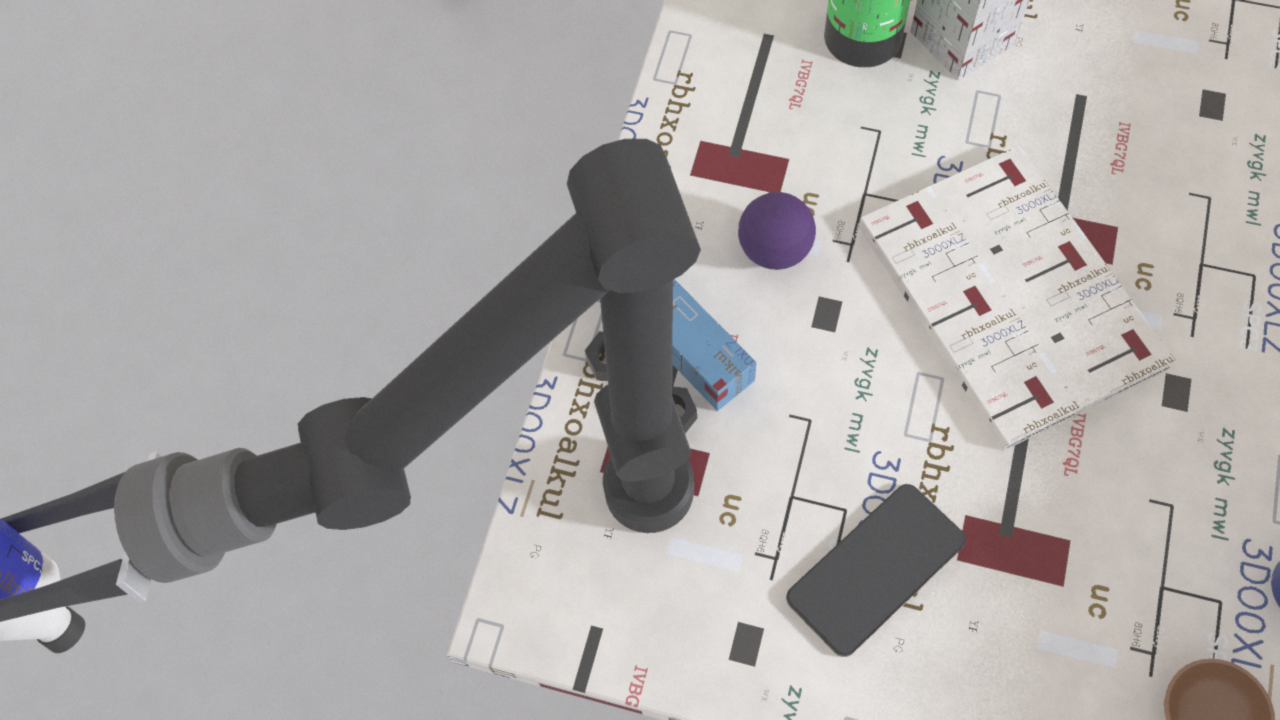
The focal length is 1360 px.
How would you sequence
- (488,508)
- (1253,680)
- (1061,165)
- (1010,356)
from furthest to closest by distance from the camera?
1. (488,508)
2. (1061,165)
3. (1010,356)
4. (1253,680)

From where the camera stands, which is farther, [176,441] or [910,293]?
[176,441]

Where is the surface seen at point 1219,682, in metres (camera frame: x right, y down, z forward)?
(0.449, 0.250, 1.049)

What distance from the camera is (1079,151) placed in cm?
126.3

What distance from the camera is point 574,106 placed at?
2083 millimetres

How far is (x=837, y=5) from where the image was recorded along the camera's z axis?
4.123ft

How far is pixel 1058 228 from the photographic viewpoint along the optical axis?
3.974ft

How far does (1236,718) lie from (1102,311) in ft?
1.15

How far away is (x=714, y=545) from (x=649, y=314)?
0.38 m

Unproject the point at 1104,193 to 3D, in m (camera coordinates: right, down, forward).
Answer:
(0.426, -0.153, 1.244)

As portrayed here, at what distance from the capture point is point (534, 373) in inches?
74.76

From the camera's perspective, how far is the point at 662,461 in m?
1.00

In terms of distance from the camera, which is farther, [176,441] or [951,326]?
[176,441]

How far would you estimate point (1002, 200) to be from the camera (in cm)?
122.6

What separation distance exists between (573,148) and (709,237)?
2.793 ft

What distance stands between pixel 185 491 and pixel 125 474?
1.89 inches

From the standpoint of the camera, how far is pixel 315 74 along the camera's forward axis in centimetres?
212.9
